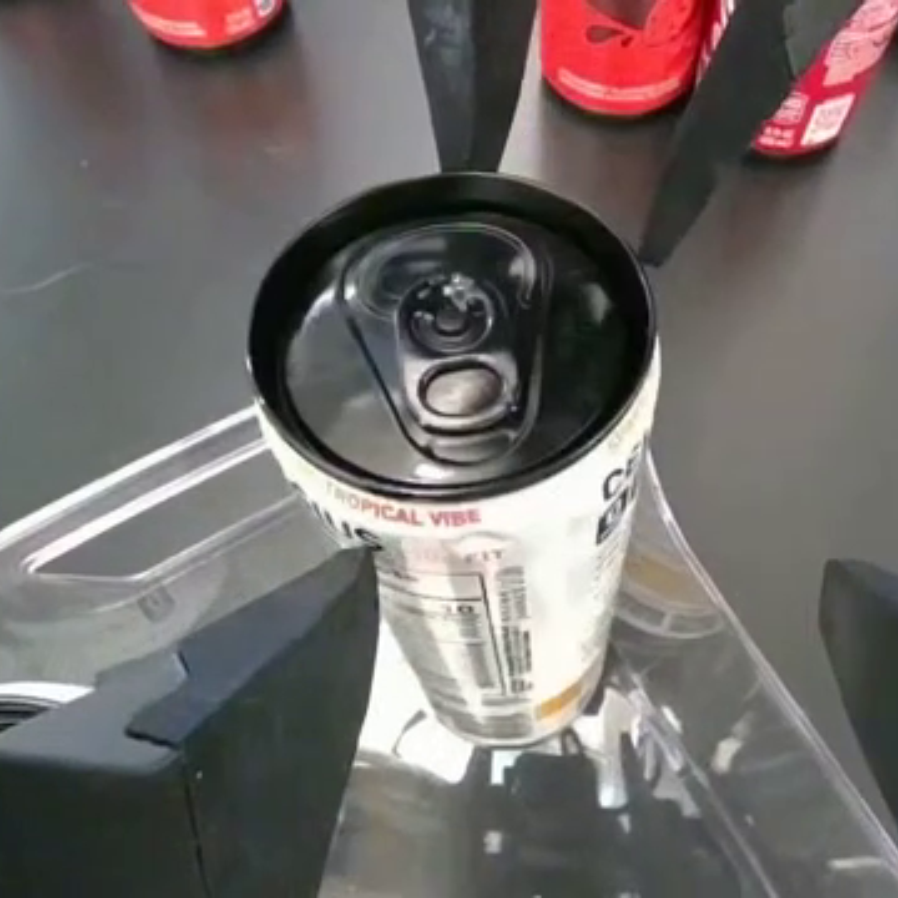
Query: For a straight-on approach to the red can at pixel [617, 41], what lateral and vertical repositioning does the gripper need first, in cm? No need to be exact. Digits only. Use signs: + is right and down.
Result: 2, -10
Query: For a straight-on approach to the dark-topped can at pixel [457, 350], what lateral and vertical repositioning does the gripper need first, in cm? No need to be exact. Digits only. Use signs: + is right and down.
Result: -2, -3
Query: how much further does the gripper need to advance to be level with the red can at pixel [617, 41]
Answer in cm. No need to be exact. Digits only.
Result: 21
